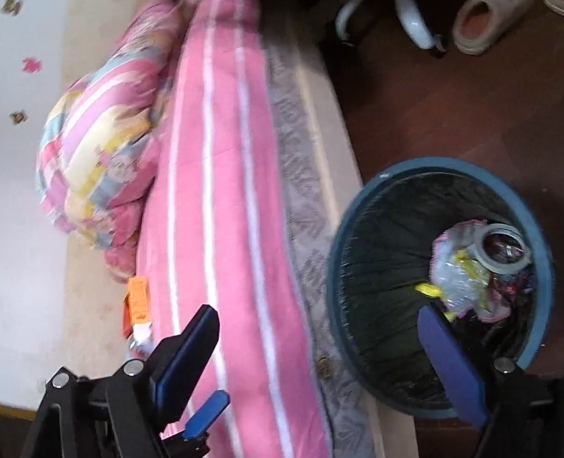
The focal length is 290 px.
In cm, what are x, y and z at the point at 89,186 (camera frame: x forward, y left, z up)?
(65.3, 52.9, 11.5)

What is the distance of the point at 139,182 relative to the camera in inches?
26.92

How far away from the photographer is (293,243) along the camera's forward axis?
40.0 cm

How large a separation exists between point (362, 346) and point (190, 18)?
1.202 metres

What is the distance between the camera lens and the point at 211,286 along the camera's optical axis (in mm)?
354

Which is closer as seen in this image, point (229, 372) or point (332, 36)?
point (229, 372)

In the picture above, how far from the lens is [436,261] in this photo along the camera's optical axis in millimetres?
432

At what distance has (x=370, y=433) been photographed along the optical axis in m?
0.319

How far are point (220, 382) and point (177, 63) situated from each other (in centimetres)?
86.8

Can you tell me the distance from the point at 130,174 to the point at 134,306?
12.04 inches

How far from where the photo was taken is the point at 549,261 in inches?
6.03

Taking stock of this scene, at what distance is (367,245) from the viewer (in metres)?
0.382

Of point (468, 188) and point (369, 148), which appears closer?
point (468, 188)

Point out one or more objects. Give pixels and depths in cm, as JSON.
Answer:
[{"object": "wrapper", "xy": [455, 278], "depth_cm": 40.7}, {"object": "folded quilt", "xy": [102, 152], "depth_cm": 55.8}]

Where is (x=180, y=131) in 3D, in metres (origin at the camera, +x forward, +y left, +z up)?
(0.462, 0.180, 0.168)

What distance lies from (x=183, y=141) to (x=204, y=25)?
36.8cm

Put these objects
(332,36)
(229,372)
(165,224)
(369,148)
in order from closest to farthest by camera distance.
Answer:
(229,372), (165,224), (369,148), (332,36)

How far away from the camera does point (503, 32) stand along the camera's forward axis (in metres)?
0.376
